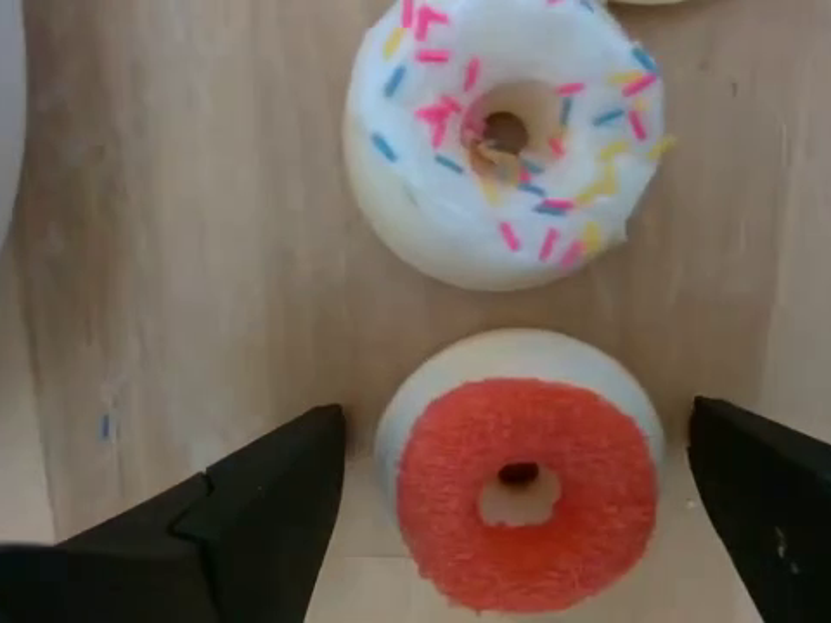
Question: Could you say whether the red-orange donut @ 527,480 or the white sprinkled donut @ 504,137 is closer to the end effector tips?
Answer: red-orange donut

